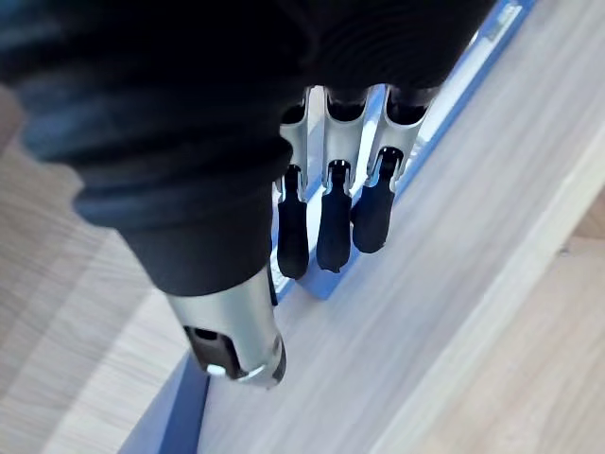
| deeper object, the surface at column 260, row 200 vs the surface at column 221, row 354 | surface at column 221, row 354 |
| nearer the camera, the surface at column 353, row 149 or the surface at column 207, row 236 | surface at column 207, row 236 |
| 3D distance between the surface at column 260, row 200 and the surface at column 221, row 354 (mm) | 57 |
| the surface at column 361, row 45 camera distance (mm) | 60 |
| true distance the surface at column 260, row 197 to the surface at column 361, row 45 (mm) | 39 |
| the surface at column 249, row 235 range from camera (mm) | 71 |
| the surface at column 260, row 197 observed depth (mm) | 64 |
